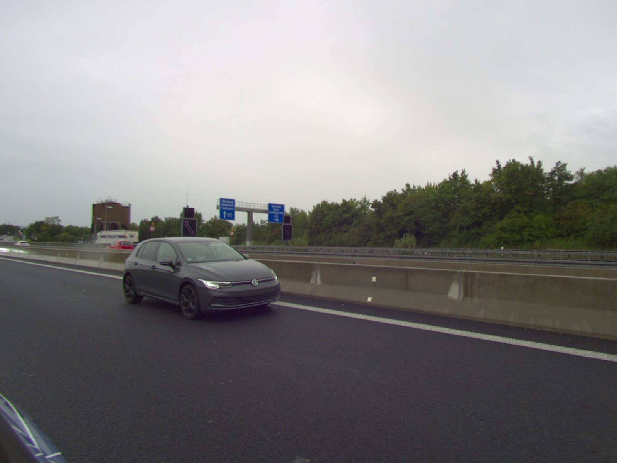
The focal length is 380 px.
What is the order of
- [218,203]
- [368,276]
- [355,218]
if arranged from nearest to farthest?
[368,276] < [218,203] < [355,218]

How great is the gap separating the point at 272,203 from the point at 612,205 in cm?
5033

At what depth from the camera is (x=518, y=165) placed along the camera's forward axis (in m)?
49.9

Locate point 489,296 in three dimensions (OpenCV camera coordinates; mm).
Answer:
(3063, 1069, 6369)

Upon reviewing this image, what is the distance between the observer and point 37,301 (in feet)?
31.6

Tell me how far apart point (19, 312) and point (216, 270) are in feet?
13.4

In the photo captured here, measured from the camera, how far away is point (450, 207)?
56.7m

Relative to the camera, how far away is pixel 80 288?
1212 cm

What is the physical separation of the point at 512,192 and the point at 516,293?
48.6 metres

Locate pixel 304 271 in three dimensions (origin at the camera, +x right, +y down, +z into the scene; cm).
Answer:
(-8, 96, 940)

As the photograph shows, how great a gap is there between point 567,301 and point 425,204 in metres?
56.2

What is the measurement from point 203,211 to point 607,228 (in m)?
44.5

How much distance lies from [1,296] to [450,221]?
178ft

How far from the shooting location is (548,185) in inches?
1768

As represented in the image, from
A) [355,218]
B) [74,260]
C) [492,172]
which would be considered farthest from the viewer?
[355,218]

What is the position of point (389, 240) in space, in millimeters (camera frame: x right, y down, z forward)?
(13904, 1410, 65030)

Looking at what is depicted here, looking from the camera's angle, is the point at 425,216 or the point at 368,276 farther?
the point at 425,216

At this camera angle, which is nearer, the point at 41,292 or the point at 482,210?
the point at 41,292

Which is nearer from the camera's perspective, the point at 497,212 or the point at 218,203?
the point at 497,212

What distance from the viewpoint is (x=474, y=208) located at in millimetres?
51462

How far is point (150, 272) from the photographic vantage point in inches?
314

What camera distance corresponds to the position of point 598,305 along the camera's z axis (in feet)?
17.4

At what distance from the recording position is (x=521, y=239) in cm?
4606
